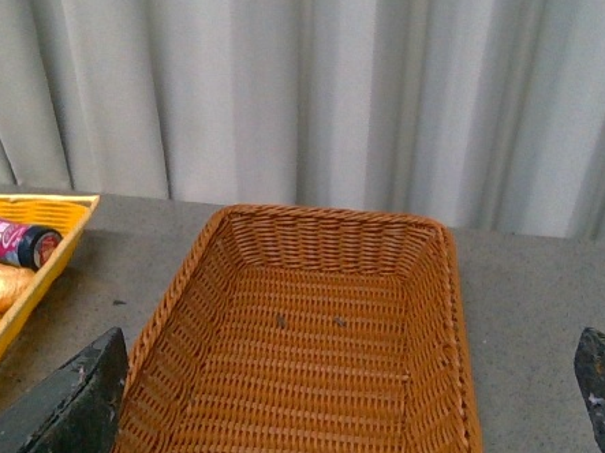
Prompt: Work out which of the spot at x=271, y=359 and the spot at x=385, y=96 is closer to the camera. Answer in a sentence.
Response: Depth-wise, of the spot at x=271, y=359 and the spot at x=385, y=96, the nearer is the spot at x=271, y=359.

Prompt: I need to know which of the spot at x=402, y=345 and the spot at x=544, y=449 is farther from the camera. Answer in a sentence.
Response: In terms of distance to the camera, between the spot at x=402, y=345 and the spot at x=544, y=449 the larger belongs to the spot at x=402, y=345.

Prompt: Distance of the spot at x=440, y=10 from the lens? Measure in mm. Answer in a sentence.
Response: The spot at x=440, y=10 lies at roughly 593 mm from the camera.

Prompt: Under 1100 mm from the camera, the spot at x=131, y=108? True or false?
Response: True

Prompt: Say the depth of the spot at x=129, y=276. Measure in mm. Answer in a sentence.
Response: The distance from the camera to the spot at x=129, y=276 is 583 mm.

